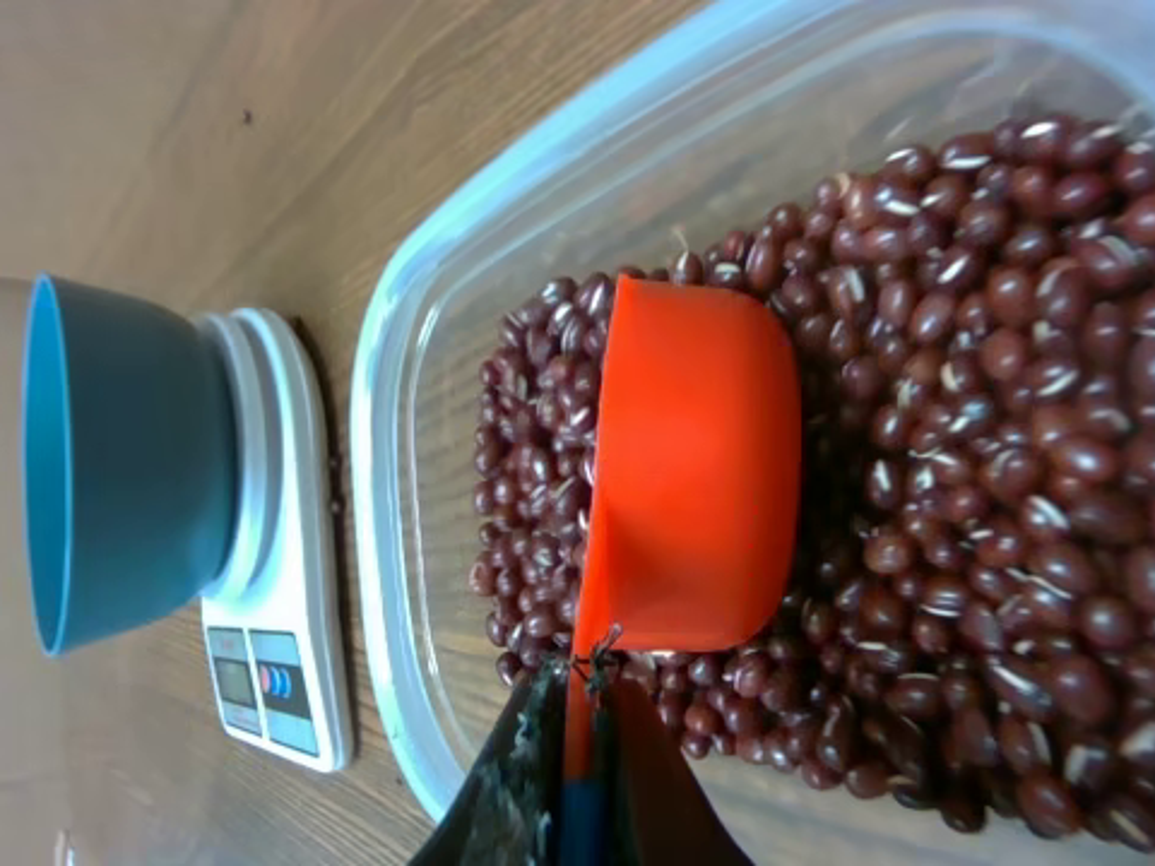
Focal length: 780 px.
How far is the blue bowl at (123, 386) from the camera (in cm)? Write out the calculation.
Physical span ≈ 14.0 cm
Edge pixels: (128, 297), (128, 629)
Span in pixels = 629 - 297 = 332 px
Distance from the camera = focal length × physical span / span in pixels = 780 × 14.0 / 332 = 32.9 cm
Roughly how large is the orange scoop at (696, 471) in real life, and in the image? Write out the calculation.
Physical span ≈ 5.4 cm
Edge pixels: (677, 647), (716, 290)
Span in pixels = √((716 - 677)² + (647 - 290)²) = 359 px
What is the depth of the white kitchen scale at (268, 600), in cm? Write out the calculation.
Physical span ≈ 21.4 cm
Edge pixels: (246, 308), (283, 757)
Span in pixels = √((283 - 246)² + (757 - 308)²) = 451 px
Distance from the camera = focal length × physical span / span in pixels = 780 × 21.4 / 451 = 37.0 cm
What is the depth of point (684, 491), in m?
0.11
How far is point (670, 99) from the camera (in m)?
0.10
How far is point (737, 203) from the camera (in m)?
0.13
